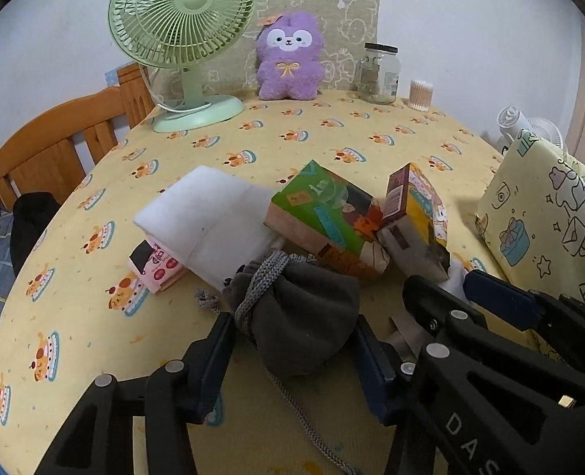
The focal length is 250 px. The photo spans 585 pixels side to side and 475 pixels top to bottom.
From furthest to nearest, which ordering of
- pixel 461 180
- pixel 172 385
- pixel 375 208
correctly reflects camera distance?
pixel 461 180
pixel 375 208
pixel 172 385

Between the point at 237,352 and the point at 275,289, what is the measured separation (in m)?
0.043

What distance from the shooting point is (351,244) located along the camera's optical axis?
12.7 centimetres

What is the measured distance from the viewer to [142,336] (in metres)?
0.115

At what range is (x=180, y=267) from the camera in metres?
0.142

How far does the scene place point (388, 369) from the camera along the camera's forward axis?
69 mm

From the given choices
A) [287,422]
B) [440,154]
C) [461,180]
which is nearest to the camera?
[287,422]

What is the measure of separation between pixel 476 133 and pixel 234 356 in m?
0.933

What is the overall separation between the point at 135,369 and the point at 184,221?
0.090 m

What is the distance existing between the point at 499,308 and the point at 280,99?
1.671 feet

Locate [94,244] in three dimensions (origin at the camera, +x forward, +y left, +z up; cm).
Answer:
(16.9, 17.0, -0.3)

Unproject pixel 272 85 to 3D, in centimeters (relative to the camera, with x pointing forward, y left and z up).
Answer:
(43.9, 3.8, 30.5)

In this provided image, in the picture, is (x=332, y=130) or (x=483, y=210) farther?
(x=332, y=130)

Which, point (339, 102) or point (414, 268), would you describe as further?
point (339, 102)

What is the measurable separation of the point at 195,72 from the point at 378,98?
1.209 feet

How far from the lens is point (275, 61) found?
0.412 metres

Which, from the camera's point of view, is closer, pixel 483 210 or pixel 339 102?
pixel 483 210

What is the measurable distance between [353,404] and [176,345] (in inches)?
3.66

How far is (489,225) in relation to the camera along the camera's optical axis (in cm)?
15.5

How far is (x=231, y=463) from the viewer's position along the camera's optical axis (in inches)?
2.85

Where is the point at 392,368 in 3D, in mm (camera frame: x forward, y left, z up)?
(70, -33, -42)

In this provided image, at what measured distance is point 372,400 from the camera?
0.221 ft

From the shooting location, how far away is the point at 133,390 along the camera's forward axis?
0.060 metres
